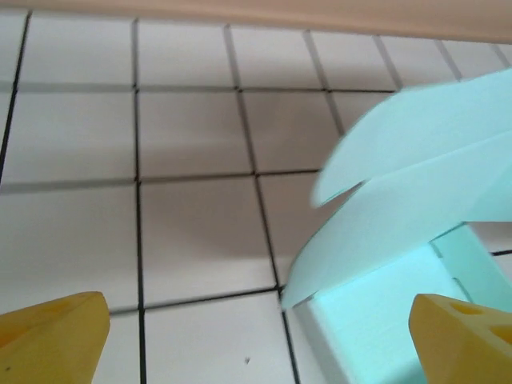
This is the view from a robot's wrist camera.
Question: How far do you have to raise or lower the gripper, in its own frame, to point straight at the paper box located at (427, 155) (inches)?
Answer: up: 1.0 inches

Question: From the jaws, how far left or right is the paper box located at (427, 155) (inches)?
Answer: right: 3.0 inches

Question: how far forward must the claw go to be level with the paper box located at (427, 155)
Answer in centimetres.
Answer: approximately 6.6 centimetres

